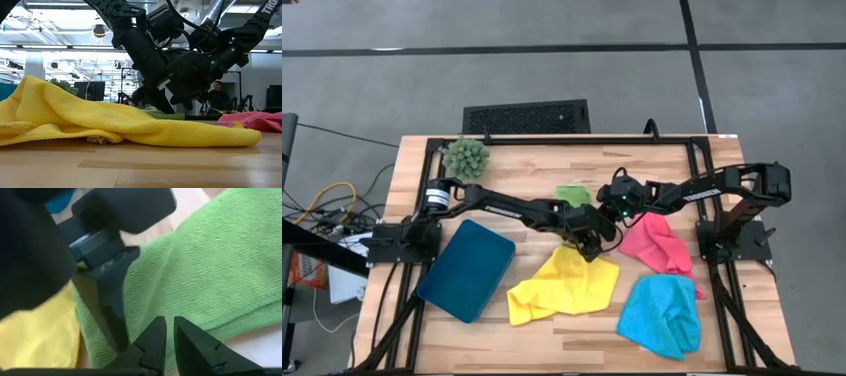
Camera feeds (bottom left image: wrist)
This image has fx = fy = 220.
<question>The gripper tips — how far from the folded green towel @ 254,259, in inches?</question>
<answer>3.2 in</answer>
